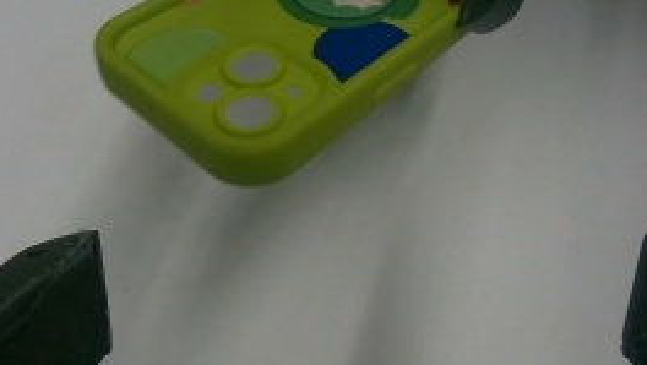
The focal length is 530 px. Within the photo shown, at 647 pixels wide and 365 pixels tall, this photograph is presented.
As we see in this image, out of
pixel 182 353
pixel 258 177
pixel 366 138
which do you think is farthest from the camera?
pixel 366 138

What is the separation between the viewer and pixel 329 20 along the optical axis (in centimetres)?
16.9

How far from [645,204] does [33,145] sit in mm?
271

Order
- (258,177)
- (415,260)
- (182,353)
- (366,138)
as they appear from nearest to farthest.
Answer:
1. (258,177)
2. (182,353)
3. (415,260)
4. (366,138)

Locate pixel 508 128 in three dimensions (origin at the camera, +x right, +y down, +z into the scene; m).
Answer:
(0.085, -0.024, 0.247)

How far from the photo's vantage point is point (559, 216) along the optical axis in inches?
8.74

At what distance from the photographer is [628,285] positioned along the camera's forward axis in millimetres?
206

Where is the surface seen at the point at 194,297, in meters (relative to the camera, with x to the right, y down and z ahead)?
(-0.050, 0.045, 0.203)

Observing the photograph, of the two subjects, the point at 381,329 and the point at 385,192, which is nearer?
the point at 381,329

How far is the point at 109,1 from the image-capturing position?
295mm

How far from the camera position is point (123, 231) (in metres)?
0.218

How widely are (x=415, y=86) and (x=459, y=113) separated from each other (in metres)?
0.025

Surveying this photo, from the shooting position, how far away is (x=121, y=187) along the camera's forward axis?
23.0cm

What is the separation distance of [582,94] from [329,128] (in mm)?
167

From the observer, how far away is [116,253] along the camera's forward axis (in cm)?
21.3

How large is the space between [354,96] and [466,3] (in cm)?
5.1

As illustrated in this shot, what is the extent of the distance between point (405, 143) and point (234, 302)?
4.08 inches

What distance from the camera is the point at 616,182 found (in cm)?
23.2

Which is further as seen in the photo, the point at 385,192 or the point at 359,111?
the point at 385,192

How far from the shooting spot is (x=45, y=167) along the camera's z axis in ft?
0.774

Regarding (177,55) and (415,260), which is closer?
(177,55)

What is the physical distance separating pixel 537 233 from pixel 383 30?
110 millimetres

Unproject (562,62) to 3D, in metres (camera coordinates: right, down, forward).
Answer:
(0.119, -0.059, 0.269)
